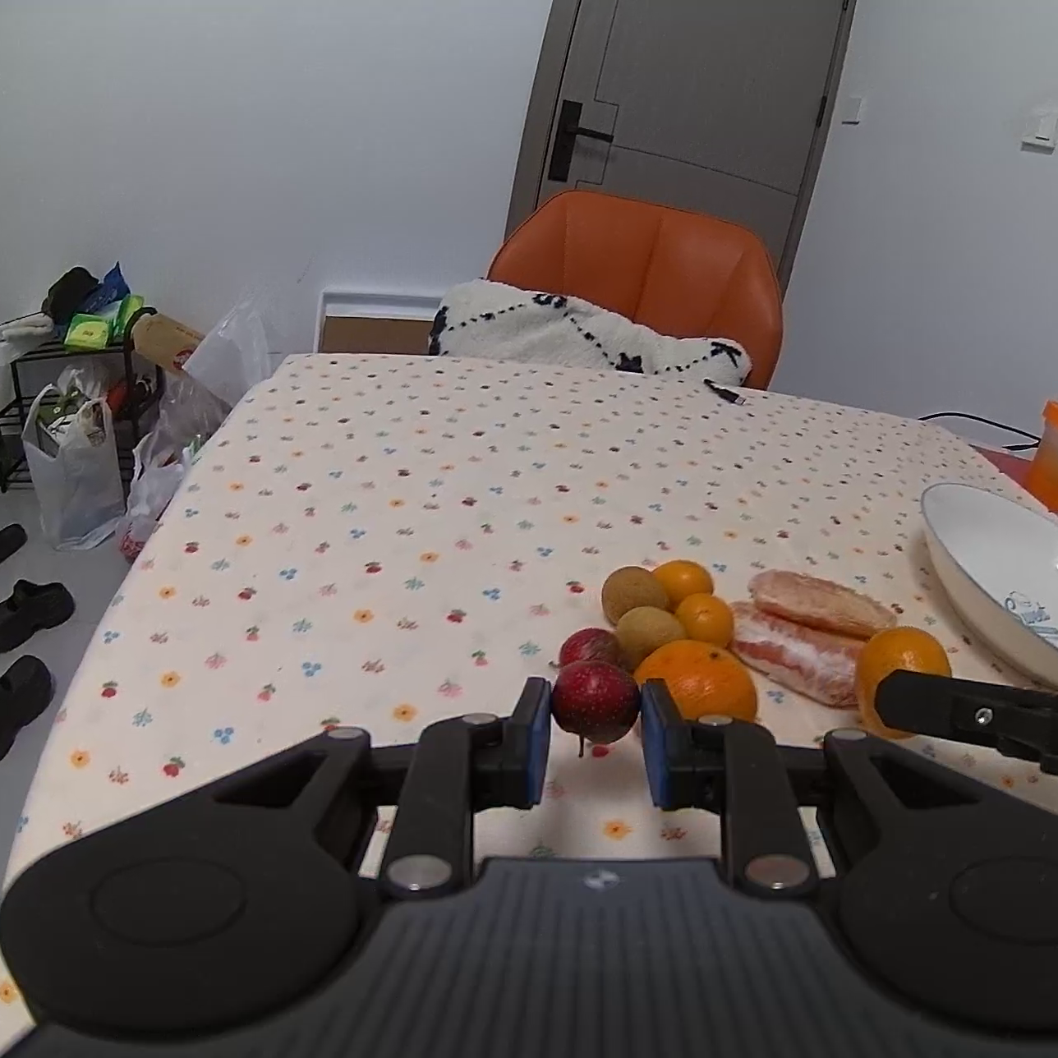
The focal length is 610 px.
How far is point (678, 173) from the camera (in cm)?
150.3
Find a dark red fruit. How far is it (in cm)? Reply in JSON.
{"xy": [594, 695], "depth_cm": 14.2}
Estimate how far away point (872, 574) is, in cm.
33.4
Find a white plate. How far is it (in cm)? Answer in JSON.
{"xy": [1041, 595], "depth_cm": 34.9}
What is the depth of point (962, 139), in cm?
100.6
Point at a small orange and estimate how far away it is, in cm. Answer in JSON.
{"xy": [708, 621], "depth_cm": 24.0}
